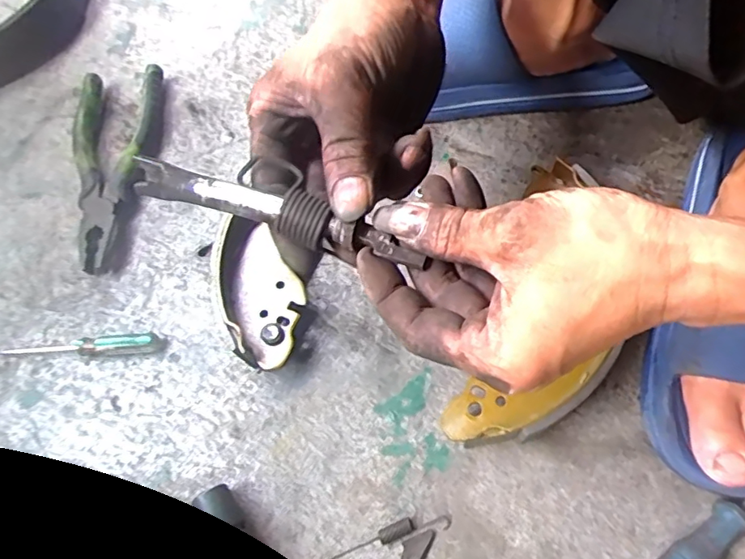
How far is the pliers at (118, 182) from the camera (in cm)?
44.4
